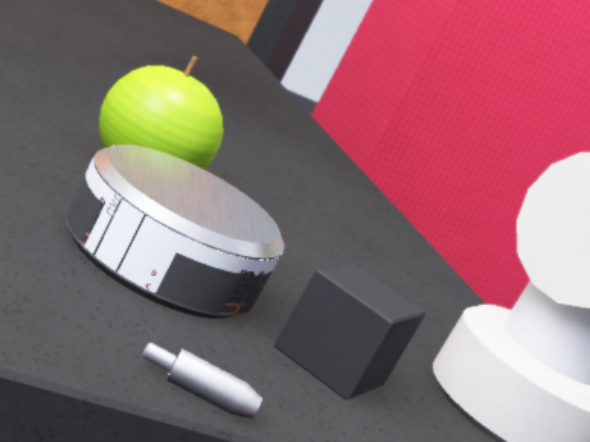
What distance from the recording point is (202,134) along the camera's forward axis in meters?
0.552

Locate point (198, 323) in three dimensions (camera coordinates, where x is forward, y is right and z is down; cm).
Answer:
(45.0, -3.7, 3.9)

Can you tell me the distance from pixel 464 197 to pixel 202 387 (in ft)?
5.041

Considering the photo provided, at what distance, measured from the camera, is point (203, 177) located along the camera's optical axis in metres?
0.500

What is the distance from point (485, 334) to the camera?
501 mm

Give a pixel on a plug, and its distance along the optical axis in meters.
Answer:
[206, 381], 0.388 meters

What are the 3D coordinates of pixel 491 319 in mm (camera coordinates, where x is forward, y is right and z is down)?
(521, 85, 43)

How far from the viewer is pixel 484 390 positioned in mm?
493

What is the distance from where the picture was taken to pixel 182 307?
0.446m

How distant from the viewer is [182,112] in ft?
1.789

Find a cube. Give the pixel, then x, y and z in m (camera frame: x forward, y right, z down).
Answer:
(349, 329), at (0.452, 0.021, 0.041)

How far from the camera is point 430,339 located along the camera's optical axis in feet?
1.886

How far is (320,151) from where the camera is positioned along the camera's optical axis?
84.1 cm

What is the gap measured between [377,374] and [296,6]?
1742mm
